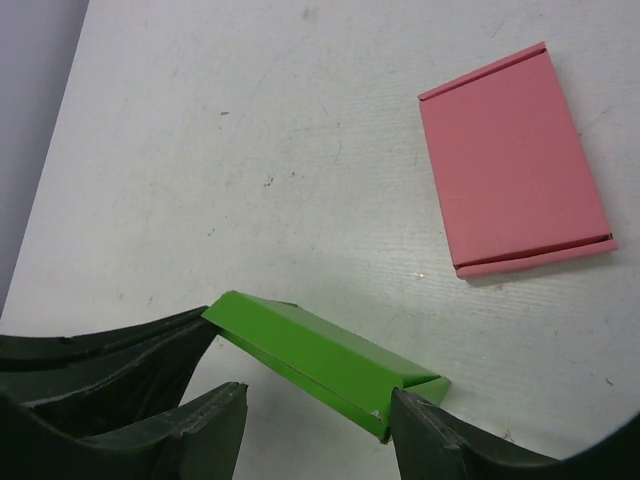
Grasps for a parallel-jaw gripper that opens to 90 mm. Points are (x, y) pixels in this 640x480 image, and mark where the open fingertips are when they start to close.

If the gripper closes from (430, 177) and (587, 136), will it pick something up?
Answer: Yes

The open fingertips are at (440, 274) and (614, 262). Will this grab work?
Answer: No

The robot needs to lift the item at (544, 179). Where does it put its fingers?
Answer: [[433, 191], [589, 145]]

